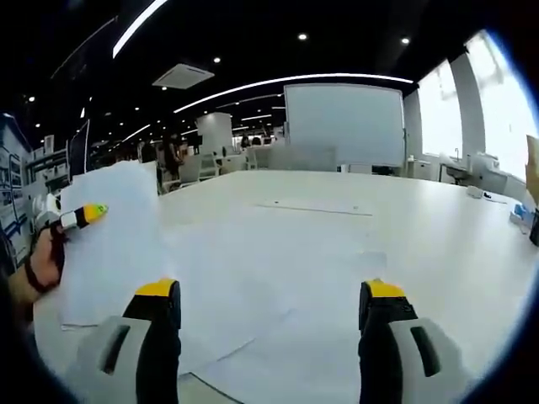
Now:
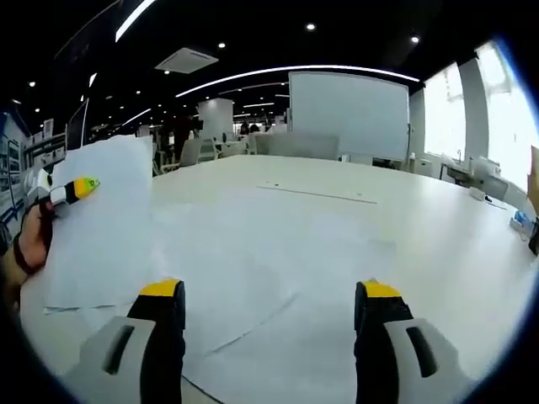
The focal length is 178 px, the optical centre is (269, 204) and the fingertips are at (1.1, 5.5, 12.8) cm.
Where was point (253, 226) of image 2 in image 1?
[255, 245]
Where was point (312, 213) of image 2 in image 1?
[310, 229]
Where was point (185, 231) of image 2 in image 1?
[192, 252]
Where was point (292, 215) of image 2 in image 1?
[292, 232]
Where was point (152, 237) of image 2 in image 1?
[158, 257]
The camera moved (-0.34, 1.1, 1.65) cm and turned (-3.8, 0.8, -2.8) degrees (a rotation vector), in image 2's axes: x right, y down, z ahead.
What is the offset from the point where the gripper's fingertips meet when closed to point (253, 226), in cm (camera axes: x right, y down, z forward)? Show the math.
Match in image 1: (255, 245)
Lens distortion: small
With the camera's turn undone = (255, 245) rotated by (3.8, -0.8, 2.8) degrees = (251, 232)
Disparity in y = 232 - 226 = 6 px, too small to triangulate
Depth by eye ~ 25.1 cm
Right of the camera = (x - centre x) * depth / focal length = (253 - 269) * 25.1 / 178 = -2.3 cm
Down from the camera = (y - centre y) * depth / focal length = (226 - 204) * 25.1 / 178 = 3.1 cm
Offset = (right, down, depth) - fingertips = (-2.3, 3.1, 25.1) - (1.1, 5.5, 12.8) = (-3.4, -2.4, 12.3) cm
Between the fingers? no
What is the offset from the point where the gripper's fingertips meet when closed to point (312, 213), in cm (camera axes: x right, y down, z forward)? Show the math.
Match in image 1: (310, 229)
Lens distortion: small
With the camera's turn undone = (310, 229) rotated by (3.8, -0.8, 2.8) degrees = (306, 219)
Disparity in x = 306 - 312 = -6 px, too small to triangulate
Depth by eye ~ 29.2 cm
Right of the camera = (x - centre x) * depth / focal length = (312 - 269) * 29.2 / 178 = 7.1 cm
Down from the camera = (y - centre y) * depth / focal length = (213 - 204) * 29.2 / 178 = 1.5 cm
Offset = (right, down, depth) - fingertips = (7.1, 1.5, 29.2) - (1.1, 5.5, 12.8) = (6.0, -4.0, 16.4) cm
Between the fingers? no
